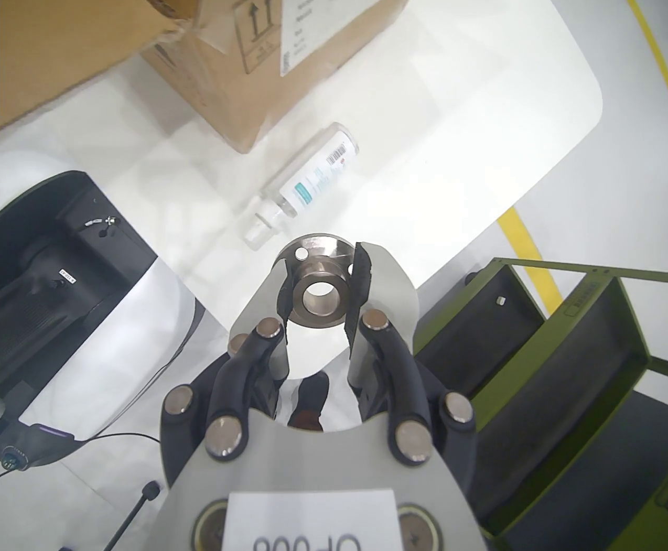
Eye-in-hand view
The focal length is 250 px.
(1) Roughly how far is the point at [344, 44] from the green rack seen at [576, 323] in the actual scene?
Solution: Straight line: 72.9 cm.
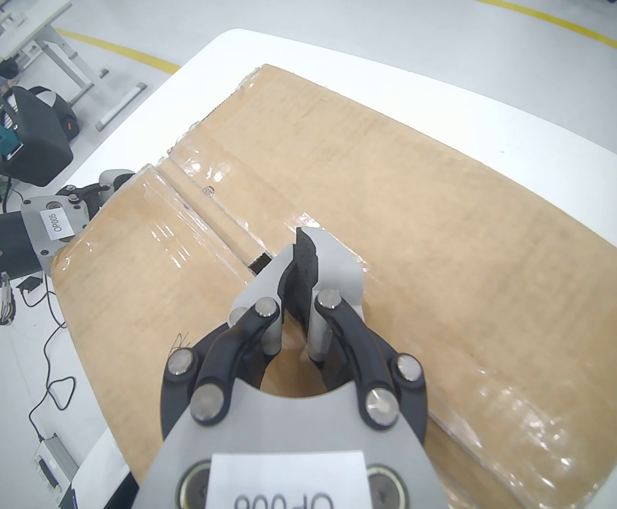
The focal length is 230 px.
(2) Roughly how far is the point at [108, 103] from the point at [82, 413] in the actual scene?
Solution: Straight line: 199.6 cm.
